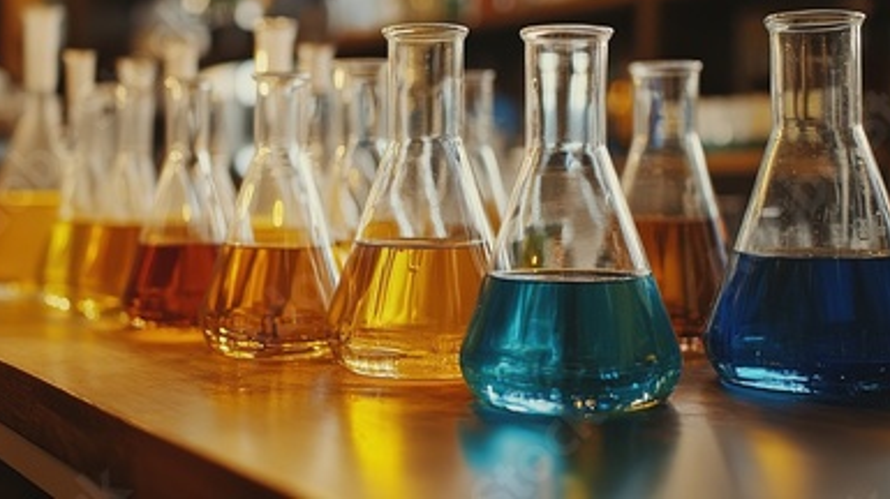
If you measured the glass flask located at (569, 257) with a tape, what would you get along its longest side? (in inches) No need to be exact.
Maybe 6 inches.
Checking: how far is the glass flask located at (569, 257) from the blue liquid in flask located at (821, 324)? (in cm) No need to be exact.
~10 centimetres
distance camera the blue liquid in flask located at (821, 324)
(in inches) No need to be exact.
About 26 inches.
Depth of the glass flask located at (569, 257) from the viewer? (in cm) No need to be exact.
Approximately 67 centimetres.
